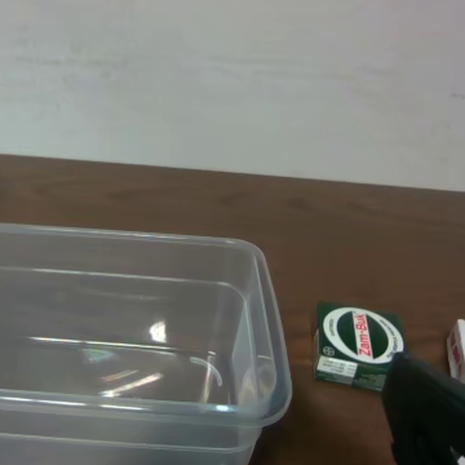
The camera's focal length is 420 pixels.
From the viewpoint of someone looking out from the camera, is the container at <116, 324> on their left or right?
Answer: Left
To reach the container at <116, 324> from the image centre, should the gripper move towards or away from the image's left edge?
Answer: Towards
